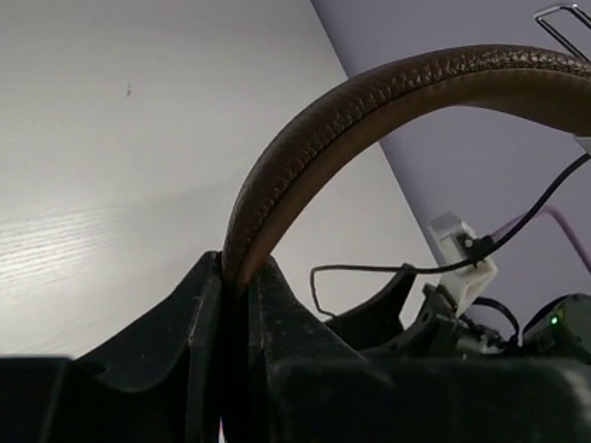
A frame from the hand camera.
How much distance separates the camera from the brown headband near (439, 83)? Round it.
About 0.13 m from the camera.

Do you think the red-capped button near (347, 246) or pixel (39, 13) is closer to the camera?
This image doesn't seem to have a red-capped button in it.

Pixel (399, 64) — depth? Round it.
Pixel (399, 64) sits about 0.13 m away.

Is the gap between the camera and pixel (297, 225) smaller than 1 m? Yes or no?
yes

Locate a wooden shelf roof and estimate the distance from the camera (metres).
I'd need a view that shows the wooden shelf roof, and this one doesn't.

